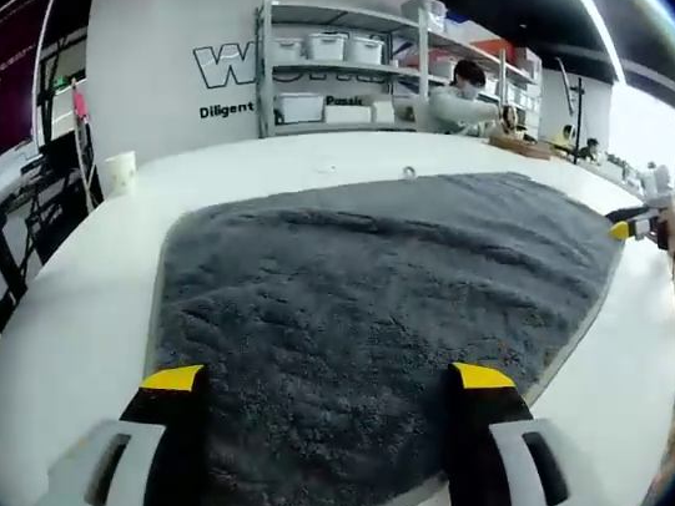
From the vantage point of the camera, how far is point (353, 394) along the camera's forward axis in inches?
4.33

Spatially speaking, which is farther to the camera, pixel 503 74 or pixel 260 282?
pixel 503 74

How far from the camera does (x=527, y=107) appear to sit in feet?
10.090

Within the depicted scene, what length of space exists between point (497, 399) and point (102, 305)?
0.262 m

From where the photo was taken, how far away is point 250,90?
2097mm

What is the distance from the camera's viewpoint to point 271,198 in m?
0.305

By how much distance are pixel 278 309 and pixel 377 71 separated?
2813 mm

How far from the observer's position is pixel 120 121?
1.564m

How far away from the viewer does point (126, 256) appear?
0.211 meters

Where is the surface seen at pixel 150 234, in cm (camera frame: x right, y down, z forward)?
(-21.5, -2.1, 24.9)

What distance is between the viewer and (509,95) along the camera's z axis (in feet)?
8.938

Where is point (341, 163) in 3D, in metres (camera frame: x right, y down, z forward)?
(0.008, -0.170, 0.485)

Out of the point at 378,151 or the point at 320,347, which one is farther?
the point at 378,151

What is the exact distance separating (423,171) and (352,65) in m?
1.960

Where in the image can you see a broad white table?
(69,329)

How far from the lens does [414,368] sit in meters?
0.121

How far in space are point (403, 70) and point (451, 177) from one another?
2251mm

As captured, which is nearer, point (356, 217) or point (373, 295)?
point (373, 295)
